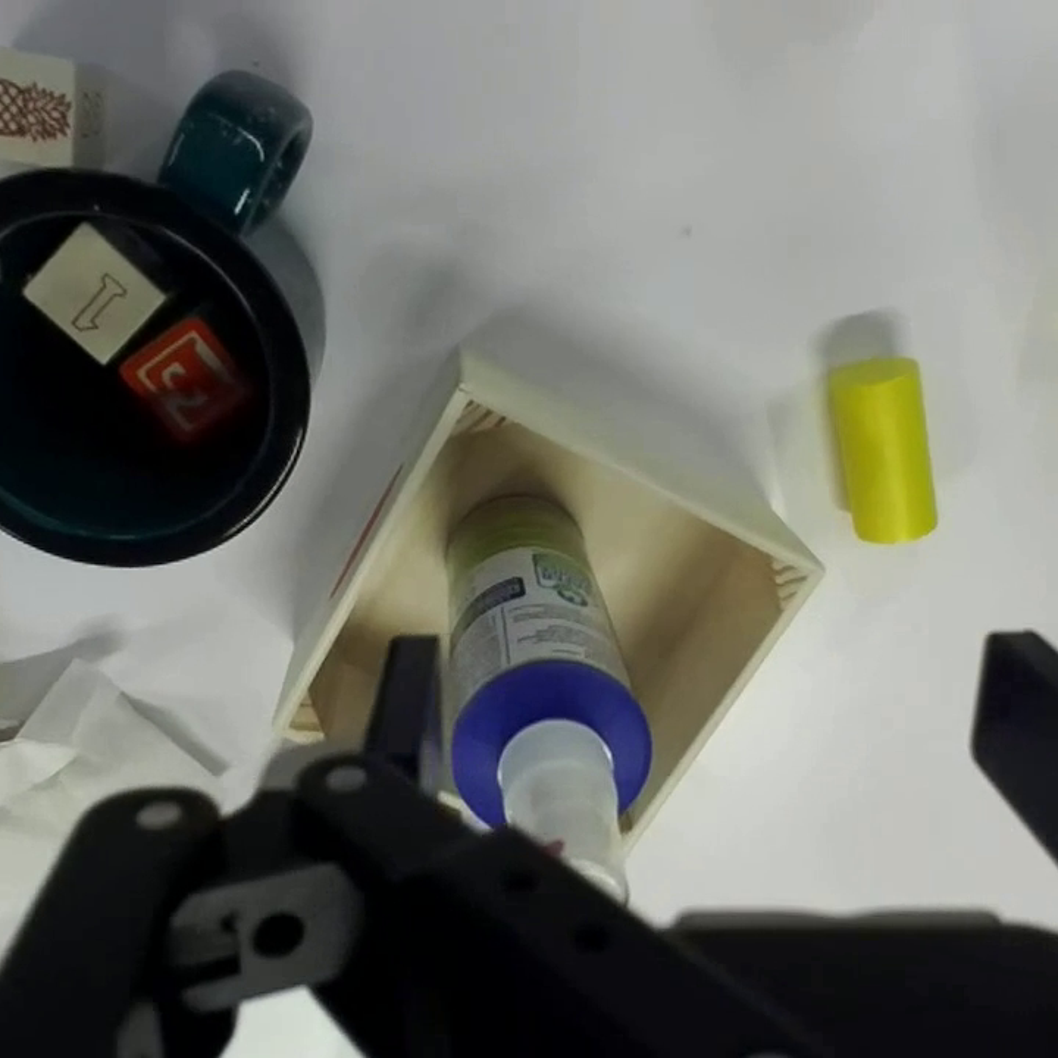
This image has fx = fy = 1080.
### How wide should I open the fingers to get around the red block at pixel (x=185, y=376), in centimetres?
Somewhere near 2.9 cm.

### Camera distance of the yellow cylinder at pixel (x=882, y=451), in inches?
Somewhere near 14.7 in.

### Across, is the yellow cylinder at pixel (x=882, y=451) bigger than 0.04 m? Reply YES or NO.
NO.

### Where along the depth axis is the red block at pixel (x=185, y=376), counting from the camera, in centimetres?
The camera is 32.4 cm from the red block at pixel (x=185, y=376).

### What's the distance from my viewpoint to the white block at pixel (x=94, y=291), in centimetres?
31.1 cm.

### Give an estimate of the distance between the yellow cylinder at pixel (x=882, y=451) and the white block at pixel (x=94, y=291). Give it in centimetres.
I get 26.0 cm.

